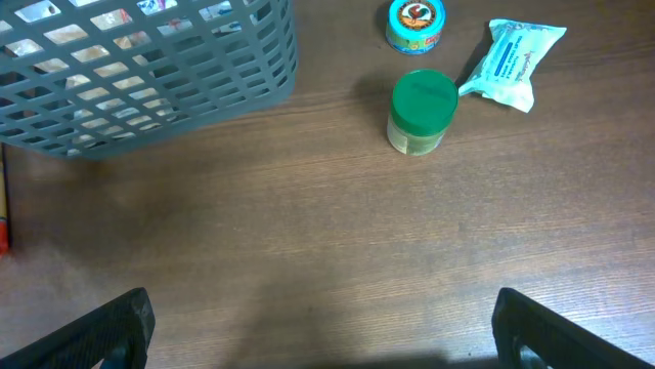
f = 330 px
Seen from the camera, does reaching the green-lidded jar from its right put the hand between the white-green packet at (524, 40) and the green-lidded jar?
Answer:
yes
A list of the two items meant to run from left to right was accidentally written right to left. Which item heads that mistaken list, the white-green packet at (524, 40) or the green-lidded jar?
Answer:
the white-green packet
